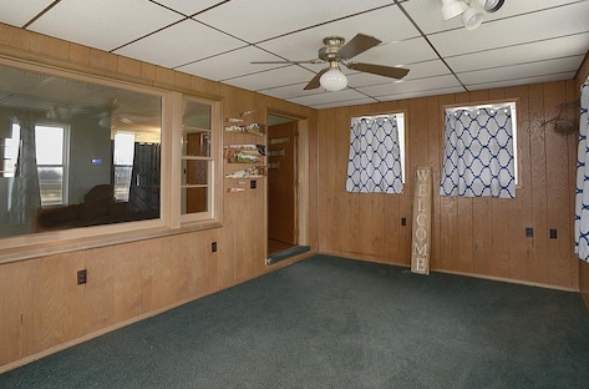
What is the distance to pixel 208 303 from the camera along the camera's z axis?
11.2 feet

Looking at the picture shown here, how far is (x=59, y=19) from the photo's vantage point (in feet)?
7.07

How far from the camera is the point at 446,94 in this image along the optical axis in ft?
14.0

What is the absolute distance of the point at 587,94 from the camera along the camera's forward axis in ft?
8.82

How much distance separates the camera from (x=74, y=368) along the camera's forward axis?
2.35 m

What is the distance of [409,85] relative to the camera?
3846mm

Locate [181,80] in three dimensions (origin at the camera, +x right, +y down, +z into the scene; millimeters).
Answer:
(-1160, -1174, 3352)

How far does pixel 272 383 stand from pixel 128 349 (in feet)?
3.79

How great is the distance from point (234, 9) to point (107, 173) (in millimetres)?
1805

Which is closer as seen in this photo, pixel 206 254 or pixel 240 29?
pixel 240 29

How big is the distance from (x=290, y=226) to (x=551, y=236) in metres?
3.44

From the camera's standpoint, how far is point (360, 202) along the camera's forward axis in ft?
16.8

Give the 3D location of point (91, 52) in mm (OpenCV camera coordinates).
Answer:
(-1674, -1171, 2689)

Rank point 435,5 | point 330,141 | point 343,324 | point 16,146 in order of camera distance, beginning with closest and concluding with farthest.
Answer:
point 435,5
point 16,146
point 343,324
point 330,141

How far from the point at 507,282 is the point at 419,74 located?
269 cm

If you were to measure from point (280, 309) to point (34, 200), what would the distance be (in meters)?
2.22

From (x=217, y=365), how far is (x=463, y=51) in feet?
10.2

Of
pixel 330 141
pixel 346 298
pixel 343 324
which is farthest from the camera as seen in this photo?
pixel 330 141

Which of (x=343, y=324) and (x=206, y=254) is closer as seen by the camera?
(x=343, y=324)

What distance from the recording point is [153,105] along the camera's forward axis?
3222 mm

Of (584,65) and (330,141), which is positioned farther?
(330,141)

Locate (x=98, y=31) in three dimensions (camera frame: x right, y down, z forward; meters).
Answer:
(-1.42, -1.19, 2.36)

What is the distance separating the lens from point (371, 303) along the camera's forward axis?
3.41 m
